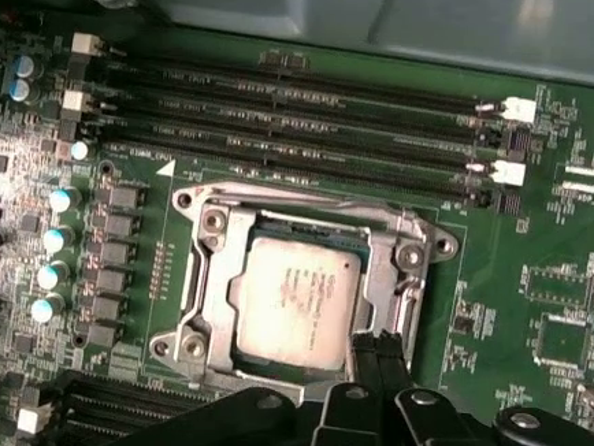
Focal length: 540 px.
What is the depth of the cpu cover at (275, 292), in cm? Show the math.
True size ≈ 8.3 cm
Edge pixels: (184, 277), (419, 316)
Size in pixels = sqrt((419 - 184)^2 + (316 - 277)^2) = 238 px
Depth = focal length * true size / size in pixels = 540 * 8.3 / 238 = 18.8 cm
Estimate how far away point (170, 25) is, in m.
0.202
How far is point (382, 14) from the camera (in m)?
0.147
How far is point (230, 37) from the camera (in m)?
0.199
